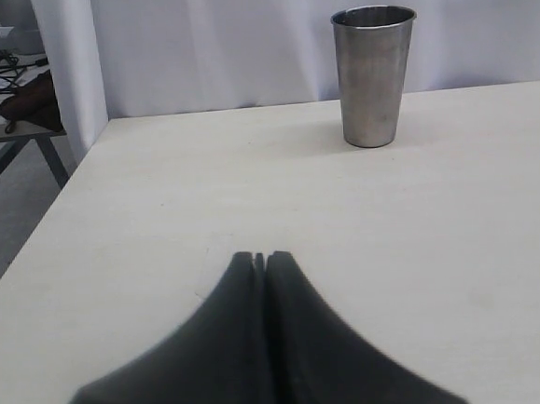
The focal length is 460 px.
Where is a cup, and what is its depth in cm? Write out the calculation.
Pixel: (372, 74)
Endpoints: (373, 6), (373, 147)
Size in pixels = 147 - 6 = 141 px
Real size: about 16.0 cm
Depth = focal length * real size / size in pixels = 460 * 16.0 / 141 = 52.2 cm
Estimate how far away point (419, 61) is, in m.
0.656
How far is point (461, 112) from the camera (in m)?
0.606
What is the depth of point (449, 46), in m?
0.644
